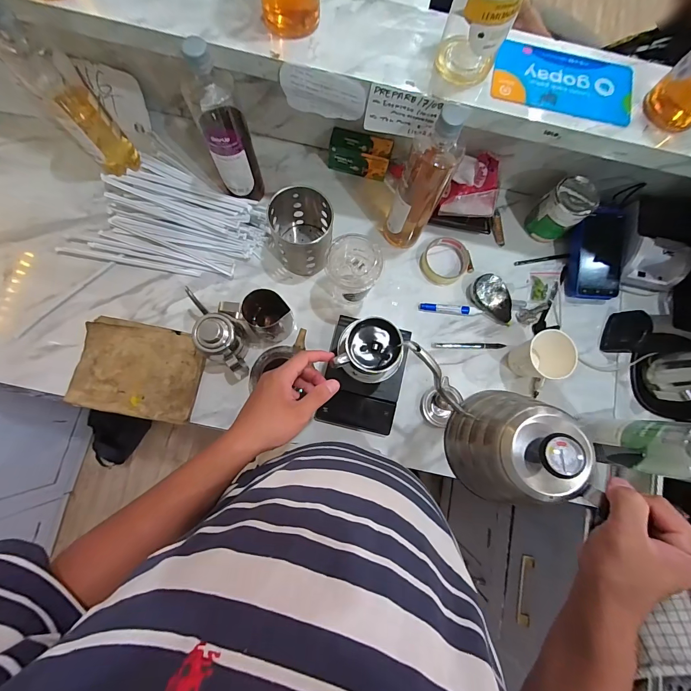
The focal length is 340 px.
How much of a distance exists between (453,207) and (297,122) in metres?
0.34

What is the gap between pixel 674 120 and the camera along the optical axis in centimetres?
41.6

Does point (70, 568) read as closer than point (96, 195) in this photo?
Yes

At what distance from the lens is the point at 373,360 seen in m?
0.47

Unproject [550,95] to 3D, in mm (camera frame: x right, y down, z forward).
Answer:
(259, -316, 432)

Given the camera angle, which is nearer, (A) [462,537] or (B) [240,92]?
(B) [240,92]

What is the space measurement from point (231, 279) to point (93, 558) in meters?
0.44

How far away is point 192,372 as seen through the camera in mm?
587

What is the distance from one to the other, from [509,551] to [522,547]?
0.04 m

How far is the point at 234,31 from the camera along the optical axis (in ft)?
1.37

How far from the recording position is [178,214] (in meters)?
0.60

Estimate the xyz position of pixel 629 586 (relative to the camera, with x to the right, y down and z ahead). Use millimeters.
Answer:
(221, 188, 267)

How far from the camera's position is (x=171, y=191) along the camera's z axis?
625 millimetres

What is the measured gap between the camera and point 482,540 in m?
0.95

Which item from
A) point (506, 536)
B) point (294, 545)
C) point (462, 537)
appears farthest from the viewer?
point (462, 537)

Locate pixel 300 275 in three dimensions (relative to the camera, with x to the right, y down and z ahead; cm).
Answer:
(-8.4, -13.1, 63.4)

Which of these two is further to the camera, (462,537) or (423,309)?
(462,537)

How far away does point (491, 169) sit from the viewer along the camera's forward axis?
0.60 metres

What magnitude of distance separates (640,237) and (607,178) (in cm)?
12.2

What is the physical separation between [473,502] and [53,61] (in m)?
1.29

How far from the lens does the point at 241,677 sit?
16.1 centimetres

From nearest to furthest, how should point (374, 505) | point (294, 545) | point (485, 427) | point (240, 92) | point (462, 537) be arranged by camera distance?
1. point (294, 545)
2. point (374, 505)
3. point (485, 427)
4. point (240, 92)
5. point (462, 537)

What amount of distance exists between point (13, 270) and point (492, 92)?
81.1 centimetres
